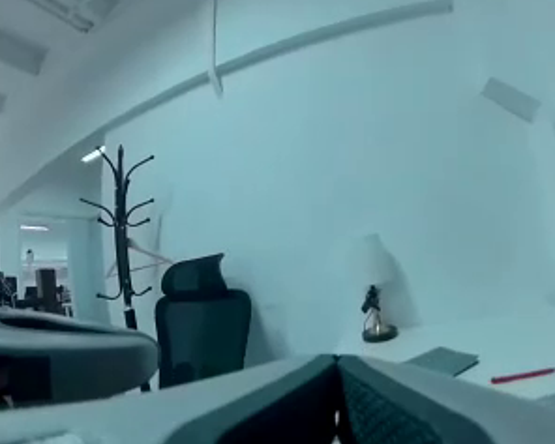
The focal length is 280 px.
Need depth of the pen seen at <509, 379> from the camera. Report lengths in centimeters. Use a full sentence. Along the camera's viewing axis, the pen seen at <509, 379> is 43.0 centimeters out.
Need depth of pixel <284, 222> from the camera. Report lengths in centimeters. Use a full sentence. Along the camera's viewing axis, pixel <284, 222> is 130.2 centimeters out.
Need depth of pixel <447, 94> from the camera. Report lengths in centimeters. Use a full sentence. Along the camera's viewing axis, pixel <447, 94> is 101.1 centimeters out.
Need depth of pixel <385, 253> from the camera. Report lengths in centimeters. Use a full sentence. Along the camera's viewing axis, pixel <385, 253> is 98.1 centimeters out.
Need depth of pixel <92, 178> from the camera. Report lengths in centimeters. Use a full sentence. Along the camera's viewing axis, pixel <92, 178> is 227.1 centimeters out.
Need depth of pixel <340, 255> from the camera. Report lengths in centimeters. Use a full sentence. Along the camera's viewing axis, pixel <340, 255> is 116.9 centimeters out.
